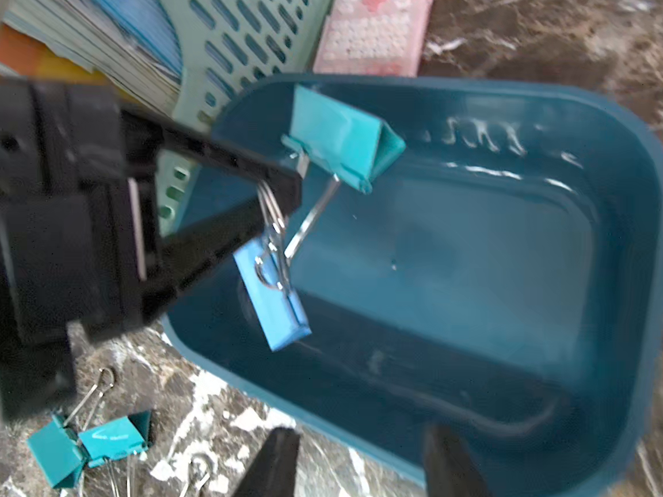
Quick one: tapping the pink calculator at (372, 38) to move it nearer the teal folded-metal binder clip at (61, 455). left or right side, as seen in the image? right
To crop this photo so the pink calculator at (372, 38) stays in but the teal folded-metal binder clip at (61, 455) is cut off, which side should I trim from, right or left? left
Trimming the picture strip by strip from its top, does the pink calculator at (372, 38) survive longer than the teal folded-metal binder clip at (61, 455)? no
